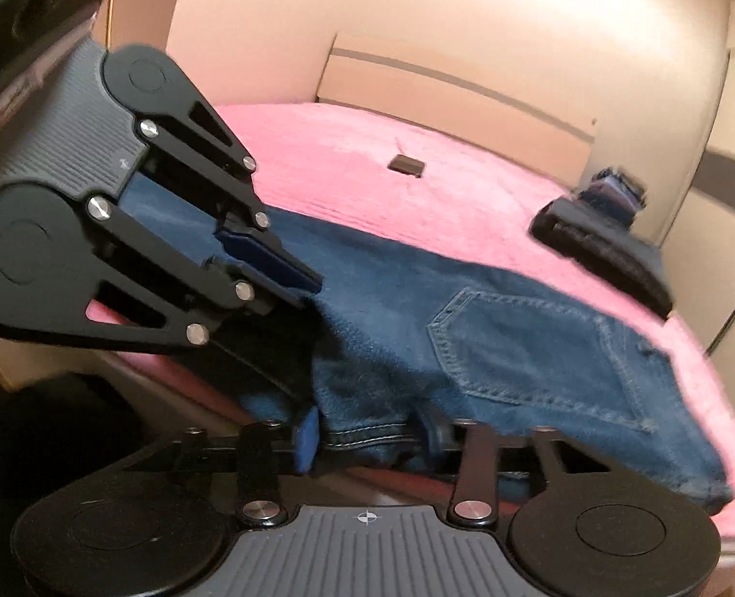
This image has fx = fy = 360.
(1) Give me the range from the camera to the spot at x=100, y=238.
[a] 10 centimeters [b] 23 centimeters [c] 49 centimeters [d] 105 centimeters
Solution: a
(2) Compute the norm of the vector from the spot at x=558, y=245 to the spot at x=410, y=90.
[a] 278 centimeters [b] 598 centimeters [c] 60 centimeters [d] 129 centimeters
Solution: d
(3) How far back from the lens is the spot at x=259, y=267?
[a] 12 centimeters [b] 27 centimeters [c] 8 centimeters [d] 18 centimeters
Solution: d
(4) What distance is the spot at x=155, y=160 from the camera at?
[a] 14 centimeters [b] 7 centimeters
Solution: a
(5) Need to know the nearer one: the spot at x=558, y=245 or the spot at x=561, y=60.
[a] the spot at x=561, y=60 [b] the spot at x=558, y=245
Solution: b
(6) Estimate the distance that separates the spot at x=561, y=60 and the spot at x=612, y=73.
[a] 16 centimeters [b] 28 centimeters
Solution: b
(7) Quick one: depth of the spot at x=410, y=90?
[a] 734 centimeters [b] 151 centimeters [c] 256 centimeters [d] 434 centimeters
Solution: b
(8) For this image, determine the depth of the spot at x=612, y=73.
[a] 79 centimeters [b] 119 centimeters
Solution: b
